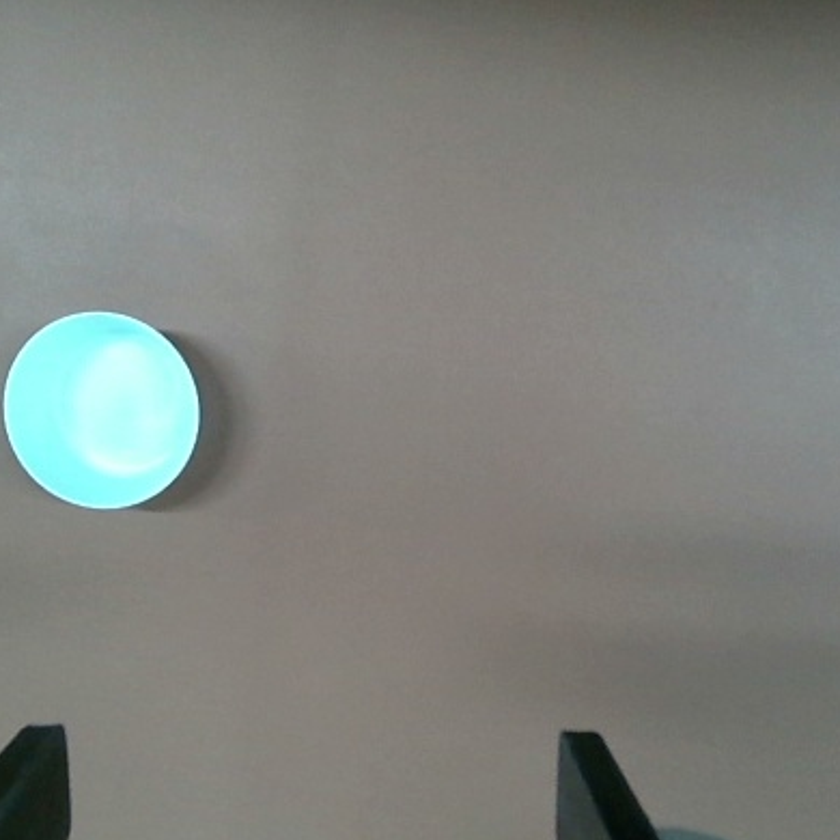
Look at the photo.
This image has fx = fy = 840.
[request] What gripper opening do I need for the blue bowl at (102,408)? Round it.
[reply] 0.12 metres.
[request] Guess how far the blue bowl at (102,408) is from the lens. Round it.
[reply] 0.54 metres.
